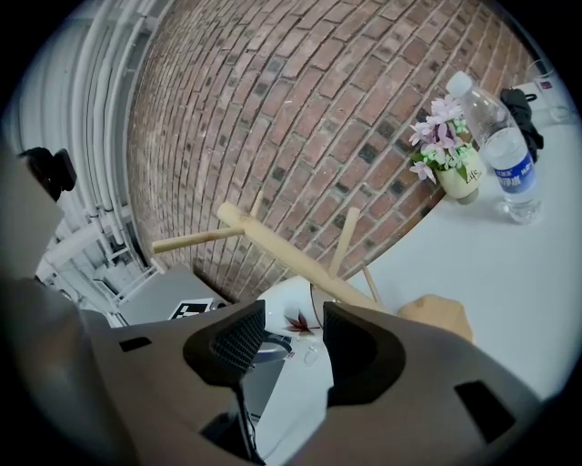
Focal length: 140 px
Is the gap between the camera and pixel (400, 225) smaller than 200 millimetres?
No

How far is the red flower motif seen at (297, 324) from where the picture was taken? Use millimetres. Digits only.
125

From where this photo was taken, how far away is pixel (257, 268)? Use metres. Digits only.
0.617

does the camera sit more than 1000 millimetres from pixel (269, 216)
No

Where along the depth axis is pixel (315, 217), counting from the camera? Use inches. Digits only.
16.5

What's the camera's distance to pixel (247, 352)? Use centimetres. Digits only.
7.2

